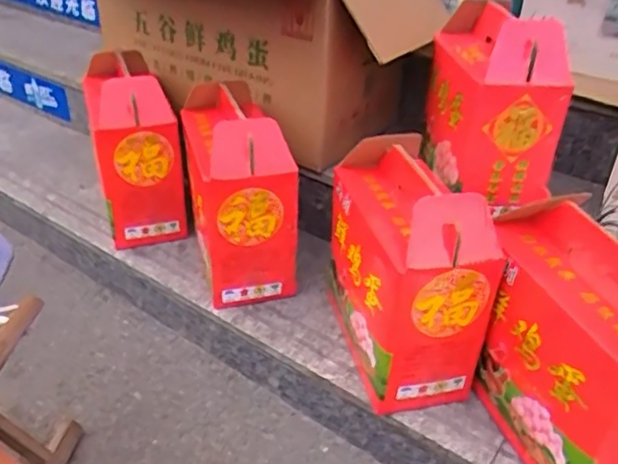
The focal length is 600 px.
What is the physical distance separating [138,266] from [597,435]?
2.664 ft

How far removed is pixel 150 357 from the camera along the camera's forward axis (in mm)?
1090

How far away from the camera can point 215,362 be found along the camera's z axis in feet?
3.59

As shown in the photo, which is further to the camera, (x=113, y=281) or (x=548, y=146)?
(x=113, y=281)

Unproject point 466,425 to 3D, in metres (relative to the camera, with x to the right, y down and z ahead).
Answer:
(0.220, 0.271, 0.841)

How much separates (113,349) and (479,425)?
66.2 cm

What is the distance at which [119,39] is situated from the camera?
50.14 inches

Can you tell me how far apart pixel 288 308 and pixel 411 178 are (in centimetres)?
32.7

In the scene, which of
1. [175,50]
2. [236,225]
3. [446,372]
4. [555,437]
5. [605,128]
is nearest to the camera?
[555,437]

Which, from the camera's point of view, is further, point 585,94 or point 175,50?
point 175,50

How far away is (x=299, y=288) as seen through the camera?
1.11 meters

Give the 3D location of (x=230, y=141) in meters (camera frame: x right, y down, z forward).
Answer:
(-0.118, -0.136, 0.906)

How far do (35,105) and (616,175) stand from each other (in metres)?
1.46

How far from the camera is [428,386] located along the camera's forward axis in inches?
33.05

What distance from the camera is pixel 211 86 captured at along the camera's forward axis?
1184mm

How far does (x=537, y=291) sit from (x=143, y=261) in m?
0.73

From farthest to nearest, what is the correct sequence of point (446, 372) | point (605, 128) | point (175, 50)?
1. point (175, 50)
2. point (605, 128)
3. point (446, 372)

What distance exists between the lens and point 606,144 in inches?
42.67

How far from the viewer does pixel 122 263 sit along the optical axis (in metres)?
1.15

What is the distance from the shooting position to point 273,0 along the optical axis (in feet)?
3.40

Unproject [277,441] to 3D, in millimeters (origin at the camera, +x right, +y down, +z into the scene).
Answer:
(-51, 332, 955)

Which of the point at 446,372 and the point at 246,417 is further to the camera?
the point at 246,417

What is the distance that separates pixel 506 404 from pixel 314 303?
1.254ft
